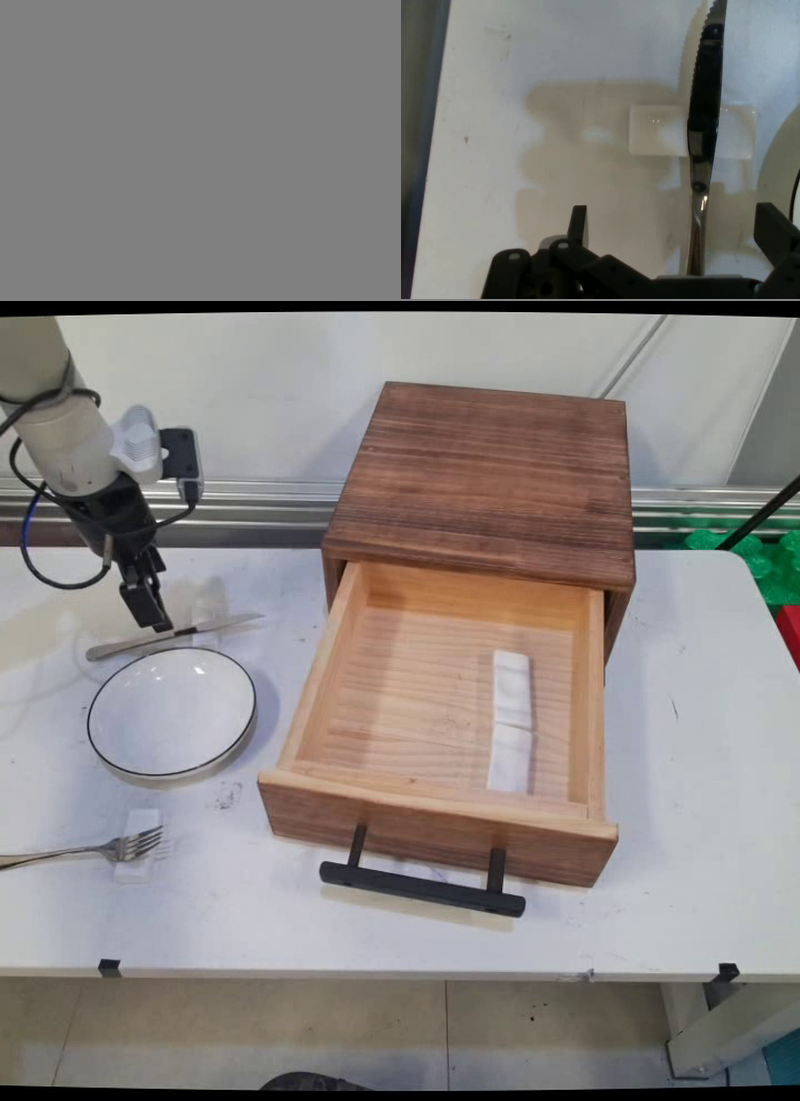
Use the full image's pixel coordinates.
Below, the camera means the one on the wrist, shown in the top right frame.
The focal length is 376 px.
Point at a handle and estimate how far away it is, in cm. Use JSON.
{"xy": [699, 231], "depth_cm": 24.1}
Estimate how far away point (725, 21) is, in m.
0.224
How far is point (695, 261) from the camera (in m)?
0.243
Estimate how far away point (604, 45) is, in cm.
23.9
